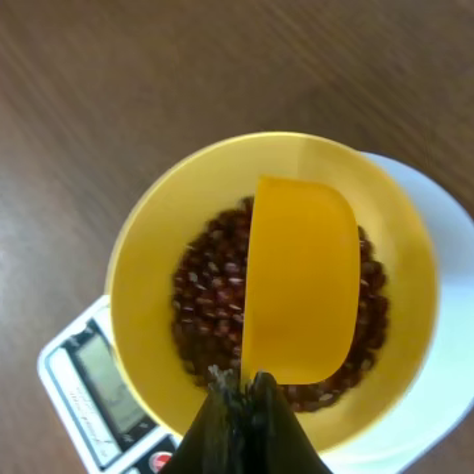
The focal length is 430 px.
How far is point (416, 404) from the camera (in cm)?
17.1
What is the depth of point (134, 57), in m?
0.309
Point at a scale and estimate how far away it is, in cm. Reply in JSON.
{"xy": [121, 443], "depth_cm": 20.9}
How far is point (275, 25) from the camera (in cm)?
29.5
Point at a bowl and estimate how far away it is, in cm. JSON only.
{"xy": [200, 188], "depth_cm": 17.9}
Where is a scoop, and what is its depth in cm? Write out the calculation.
Pixel: (303, 258)
Opposite edges: (296, 383), (309, 182)
Span in the image = √((309 - 296)² + (383 - 182)²) = 201 px
Real span ≈ 5.6 cm
Depth = focal length · real span / span in the image = 430 · 5.6 / 201 = 12.0 cm
